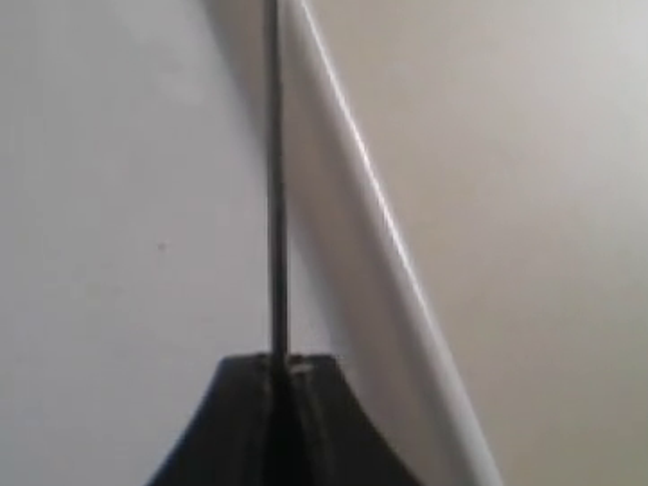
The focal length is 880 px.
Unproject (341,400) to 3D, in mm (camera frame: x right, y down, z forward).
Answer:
(2, 18, 102)

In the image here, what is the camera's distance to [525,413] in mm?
208

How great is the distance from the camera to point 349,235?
193 mm

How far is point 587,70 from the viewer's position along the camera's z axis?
23.2 centimetres

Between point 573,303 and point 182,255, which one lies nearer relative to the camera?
point 182,255

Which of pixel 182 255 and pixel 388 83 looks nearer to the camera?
pixel 182 255

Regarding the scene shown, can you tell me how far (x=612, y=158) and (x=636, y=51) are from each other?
3.3 centimetres

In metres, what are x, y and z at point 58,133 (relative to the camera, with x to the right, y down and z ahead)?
(-0.052, -0.021, 0.169)

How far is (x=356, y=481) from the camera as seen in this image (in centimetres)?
8.6

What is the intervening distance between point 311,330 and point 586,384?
2.84 inches

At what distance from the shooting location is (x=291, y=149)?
191 millimetres

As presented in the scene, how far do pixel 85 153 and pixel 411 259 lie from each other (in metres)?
0.08

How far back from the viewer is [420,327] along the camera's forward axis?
19.5cm

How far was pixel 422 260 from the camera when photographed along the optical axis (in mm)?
202

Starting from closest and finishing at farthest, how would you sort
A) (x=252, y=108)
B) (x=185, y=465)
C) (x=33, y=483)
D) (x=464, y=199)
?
(x=185, y=465), (x=33, y=483), (x=252, y=108), (x=464, y=199)

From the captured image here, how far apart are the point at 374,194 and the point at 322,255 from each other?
0.02 metres

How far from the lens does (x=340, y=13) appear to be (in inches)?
7.94

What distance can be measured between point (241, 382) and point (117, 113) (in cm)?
8.7

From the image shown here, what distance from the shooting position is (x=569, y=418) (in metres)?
0.21

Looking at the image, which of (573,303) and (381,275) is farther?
(573,303)

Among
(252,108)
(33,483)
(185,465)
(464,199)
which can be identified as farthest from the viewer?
(464,199)

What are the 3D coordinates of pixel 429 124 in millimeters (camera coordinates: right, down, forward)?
(25, -28, 208)

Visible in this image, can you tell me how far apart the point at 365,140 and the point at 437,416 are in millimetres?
62
